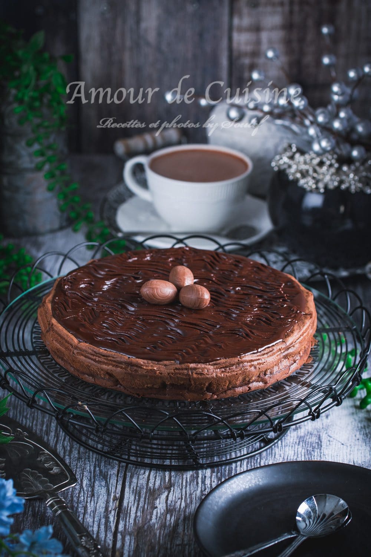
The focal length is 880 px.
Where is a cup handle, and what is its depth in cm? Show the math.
Location: (132, 179)
Edges: (131, 159), (142, 198)
Apparent size = √((142 - 131)² + (198 - 159)²) = 41 px
Real size ≈ 4.3 cm
Depth = focal length · real size / apparent size = 880 · 4.3 / 41 = 92.3 cm
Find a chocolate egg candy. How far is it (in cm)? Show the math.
Location: (158, 292)
Edges: (140, 290), (177, 293)
Apparent size = √((177 - 140)² + (293 - 290)²) = 37 px
Real size ≈ 2.9 cm
Depth = focal length · real size / apparent size = 880 · 2.9 / 37 = 69.0 cm
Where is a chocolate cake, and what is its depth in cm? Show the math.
Location: (174, 332)
Edges: (40, 323), (314, 329)
Apparent size = √((314 - 40)² + (329 - 323)²) = 274 px
Real size ≈ 20.8 cm
Depth = focal length · real size / apparent size = 880 · 20.8 / 274 = 66.8 cm
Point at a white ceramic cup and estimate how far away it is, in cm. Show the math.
Location: (190, 194)
Edges: (124, 181), (240, 202)
Apparent size = √((240 - 124)² + (202 - 181)²) = 118 px
Real size ≈ 11.8 cm
Depth = focal length · real size / apparent size = 880 · 11.8 / 118 = 88.0 cm
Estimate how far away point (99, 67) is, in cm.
105.6
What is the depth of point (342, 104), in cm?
79.8
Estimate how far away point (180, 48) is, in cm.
103.8
